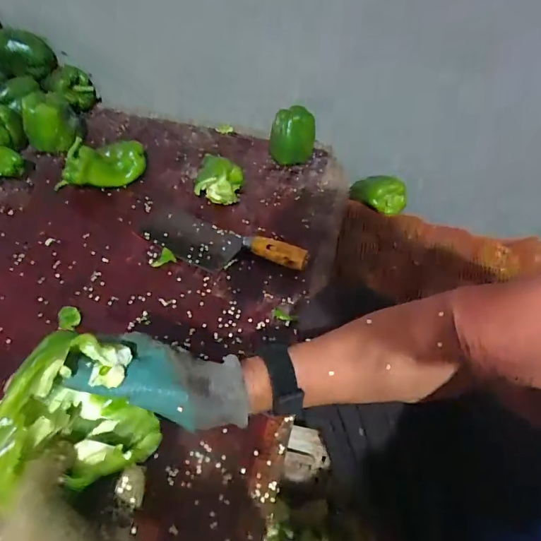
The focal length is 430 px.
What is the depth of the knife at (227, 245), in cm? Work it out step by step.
Opposite edges: (143, 225), (302, 270)
Real size across the line of sight ≈ 23.9 cm
Apparent size = √((302 - 143)² + (270 - 225)²) = 165 px
Depth = focal length × real size / apparent size = 430 × 23.9 / 165 = 62.3 cm
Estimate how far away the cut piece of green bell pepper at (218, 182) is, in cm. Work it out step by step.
Opposite edges: (198, 172), (241, 188)
Real size across the line of sight ≈ 7.5 cm
Apparent size = √((241 - 198)² + (188 - 172)²) = 46 px
Depth = focal length × real size / apparent size = 430 × 7.5 / 46 = 70.1 cm
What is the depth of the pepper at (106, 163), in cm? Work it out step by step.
Opposite edges: (64, 164), (146, 162)
Real size across the line of sight ≈ 13.6 cm
Apparent size = √((146 - 64)² + (164 - 162)²) = 82 px
Depth = focal length × real size / apparent size = 430 × 13.6 / 82 = 71.3 cm
